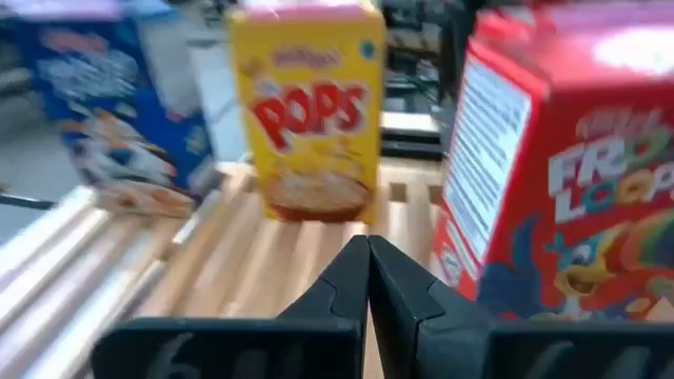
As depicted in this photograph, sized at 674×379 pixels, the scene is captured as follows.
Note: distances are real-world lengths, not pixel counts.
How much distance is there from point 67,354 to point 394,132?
554 millimetres

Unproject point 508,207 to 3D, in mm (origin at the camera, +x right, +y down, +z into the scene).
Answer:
(57, 5, 115)

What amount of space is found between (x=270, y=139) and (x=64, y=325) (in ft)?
0.45

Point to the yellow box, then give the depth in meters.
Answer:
(315,105), 0.174 meters

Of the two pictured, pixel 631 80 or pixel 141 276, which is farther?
pixel 141 276

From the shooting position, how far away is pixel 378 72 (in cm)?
16.2

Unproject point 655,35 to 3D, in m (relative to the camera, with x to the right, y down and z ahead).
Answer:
(0.095, -0.047, 0.101)

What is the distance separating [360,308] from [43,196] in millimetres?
2589

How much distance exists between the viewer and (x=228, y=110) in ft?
9.45

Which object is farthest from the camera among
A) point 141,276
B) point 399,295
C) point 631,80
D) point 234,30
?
point 141,276

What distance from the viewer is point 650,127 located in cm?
9.6

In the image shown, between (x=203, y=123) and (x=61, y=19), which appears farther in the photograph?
(x=203, y=123)

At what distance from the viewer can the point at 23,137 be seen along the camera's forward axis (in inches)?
101.42

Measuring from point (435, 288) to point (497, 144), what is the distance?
6.9 centimetres

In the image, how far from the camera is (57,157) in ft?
7.66

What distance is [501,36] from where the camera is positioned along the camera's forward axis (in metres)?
0.12

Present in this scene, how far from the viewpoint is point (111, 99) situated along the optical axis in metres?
0.18

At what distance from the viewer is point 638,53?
95mm
